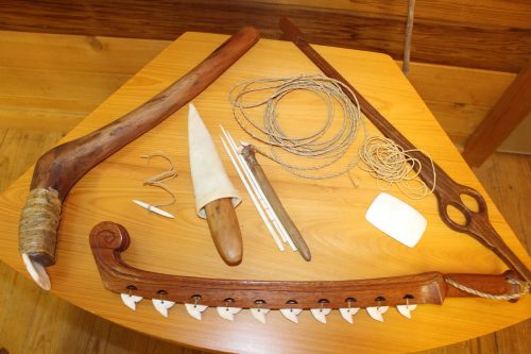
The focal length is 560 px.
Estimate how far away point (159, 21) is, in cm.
109.7
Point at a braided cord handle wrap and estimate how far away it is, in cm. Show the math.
Position in the image: (40, 225)
Opposite edges: (37, 260), (43, 188)
Size in the image = sqrt((43 - 37)**2 + (260 - 188)**2) = 72 px
Physical size ~ 9.5 cm
Depth = focal length * physical size / size in the image = 560 * 9.5 / 72 = 73.9 cm
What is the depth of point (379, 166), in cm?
84.5
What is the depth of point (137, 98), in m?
0.891
